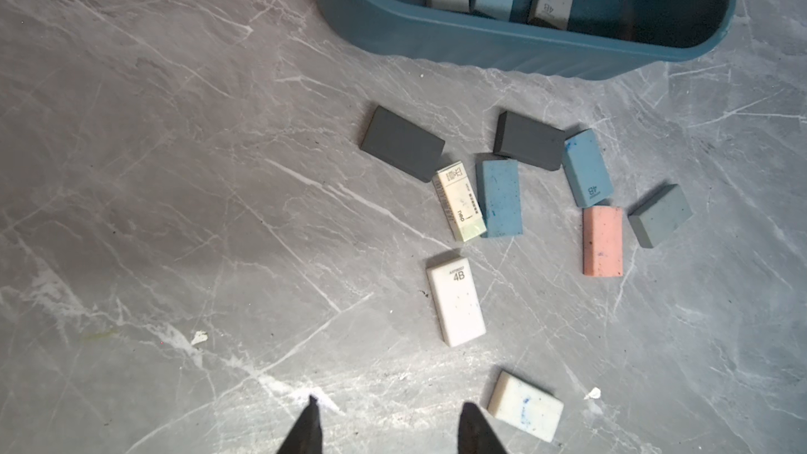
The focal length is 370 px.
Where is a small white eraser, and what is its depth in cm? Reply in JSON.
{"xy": [522, 405], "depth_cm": 22.6}
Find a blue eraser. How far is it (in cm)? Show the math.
Pixel: (585, 166)
Edges: (574, 136), (597, 203)
Size in the image = sqrt((597 - 574)**2 + (203 - 136)**2) = 71 px
Actual size ~ 4.4 cm
Distance = focal length * actual size / size in the image = 370 * 4.4 / 71 = 22.9 cm
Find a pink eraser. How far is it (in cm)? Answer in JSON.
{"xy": [603, 219], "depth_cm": 24.9}
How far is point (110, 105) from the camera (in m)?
0.182
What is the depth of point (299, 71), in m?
0.208
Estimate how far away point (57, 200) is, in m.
0.174
